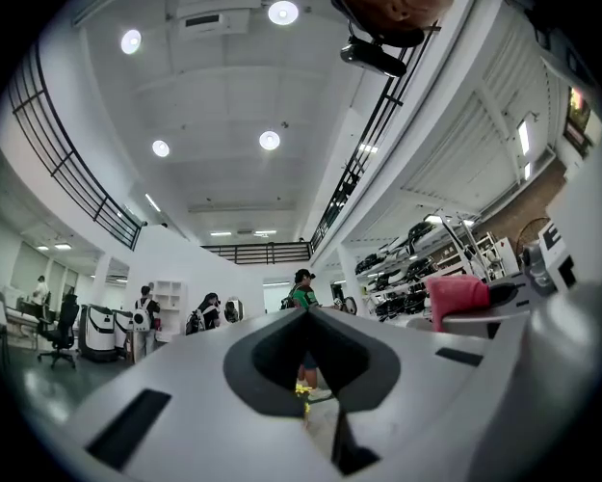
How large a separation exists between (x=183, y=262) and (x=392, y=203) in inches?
191.09

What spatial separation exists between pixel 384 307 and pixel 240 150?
5.38 m

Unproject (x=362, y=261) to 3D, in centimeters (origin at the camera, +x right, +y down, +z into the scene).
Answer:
(115.0, 39.2, 257.3)

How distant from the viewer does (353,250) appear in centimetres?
342.6

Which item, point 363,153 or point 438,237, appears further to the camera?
point 363,153

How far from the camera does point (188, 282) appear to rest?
112.78 inches

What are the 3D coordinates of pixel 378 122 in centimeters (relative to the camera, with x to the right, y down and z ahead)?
(129.7, -199.6, 185.1)

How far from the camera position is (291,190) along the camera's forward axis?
565.7cm

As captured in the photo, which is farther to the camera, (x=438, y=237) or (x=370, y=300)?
(x=370, y=300)

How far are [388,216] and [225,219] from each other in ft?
20.77

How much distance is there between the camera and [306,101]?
2833mm

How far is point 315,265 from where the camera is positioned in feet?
16.48

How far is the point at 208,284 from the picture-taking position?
302.9 cm

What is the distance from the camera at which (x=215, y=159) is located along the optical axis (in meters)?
3.91

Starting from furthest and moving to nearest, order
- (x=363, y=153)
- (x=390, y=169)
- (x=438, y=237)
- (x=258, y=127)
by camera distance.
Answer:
(x=258, y=127)
(x=363, y=153)
(x=390, y=169)
(x=438, y=237)

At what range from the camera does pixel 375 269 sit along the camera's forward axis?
7.366 ft

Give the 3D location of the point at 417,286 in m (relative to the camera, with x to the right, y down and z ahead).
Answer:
(1.643, 0.660, 1.676)

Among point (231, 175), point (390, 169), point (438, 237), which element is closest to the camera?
point (438, 237)

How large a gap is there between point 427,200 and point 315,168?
11.733 ft

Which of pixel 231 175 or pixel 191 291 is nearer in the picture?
pixel 191 291

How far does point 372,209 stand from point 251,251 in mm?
4384

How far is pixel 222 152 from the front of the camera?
377.3cm

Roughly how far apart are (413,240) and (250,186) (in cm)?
531.5
